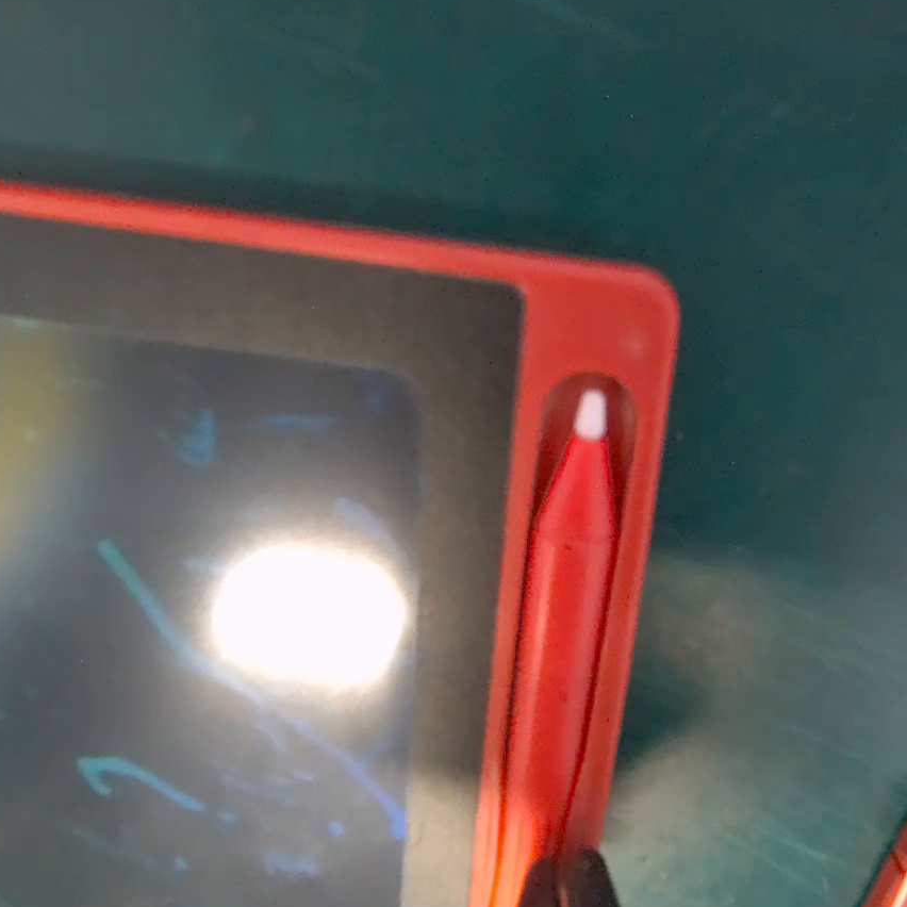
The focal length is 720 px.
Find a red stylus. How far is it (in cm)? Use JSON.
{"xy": [574, 536], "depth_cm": 7.5}
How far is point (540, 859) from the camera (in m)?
0.093
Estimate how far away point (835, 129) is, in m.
0.066
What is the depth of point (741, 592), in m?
0.085
